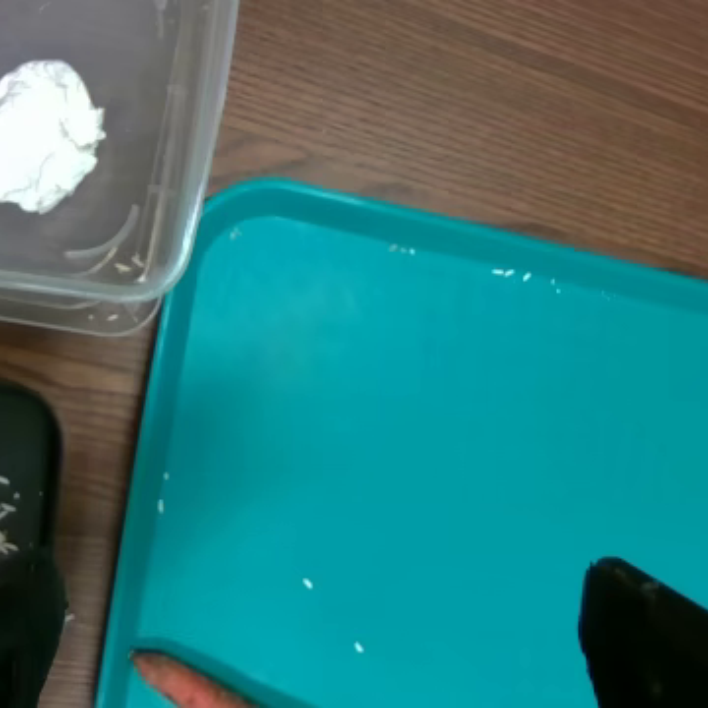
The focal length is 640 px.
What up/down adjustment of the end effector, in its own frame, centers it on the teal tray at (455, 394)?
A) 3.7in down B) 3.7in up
A
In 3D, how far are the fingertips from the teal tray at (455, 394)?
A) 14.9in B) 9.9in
B
